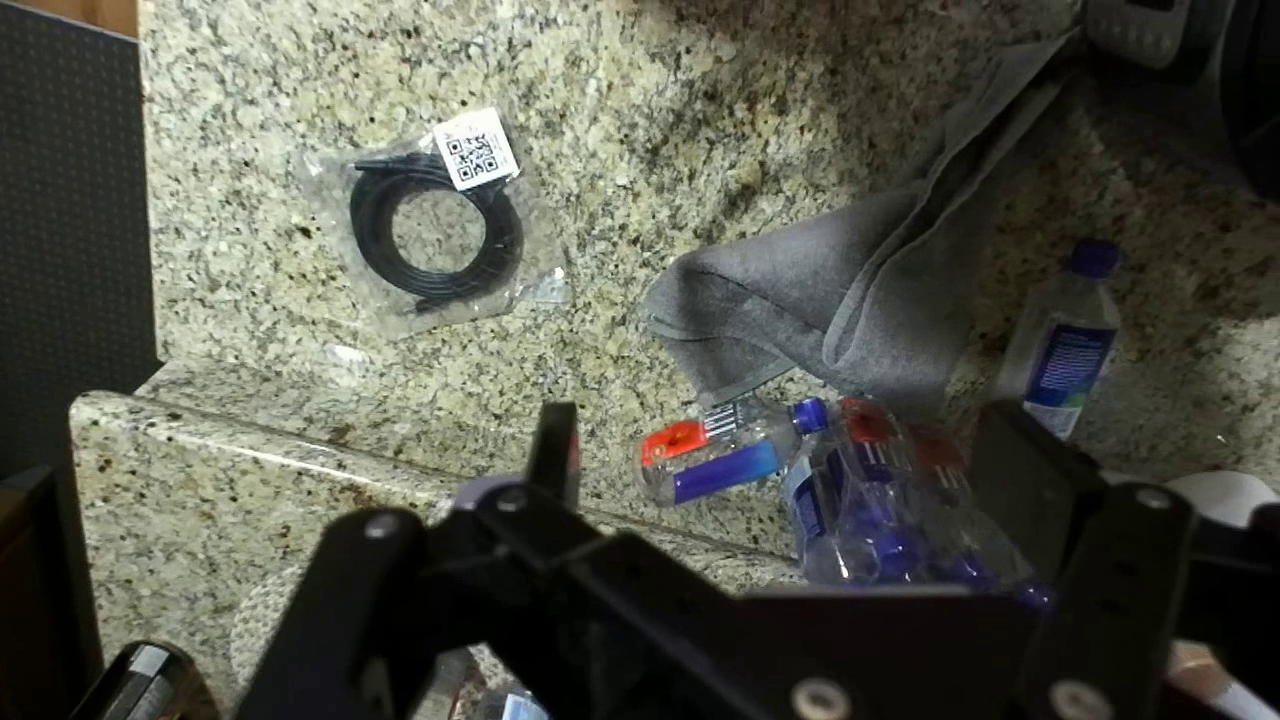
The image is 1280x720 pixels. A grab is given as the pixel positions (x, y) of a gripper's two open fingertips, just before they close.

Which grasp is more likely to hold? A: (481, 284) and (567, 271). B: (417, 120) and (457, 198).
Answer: B

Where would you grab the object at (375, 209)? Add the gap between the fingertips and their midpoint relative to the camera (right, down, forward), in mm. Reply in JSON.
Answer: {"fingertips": [[353, 145], [430, 203]], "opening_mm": 71, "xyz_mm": [-201, -149, 585]}

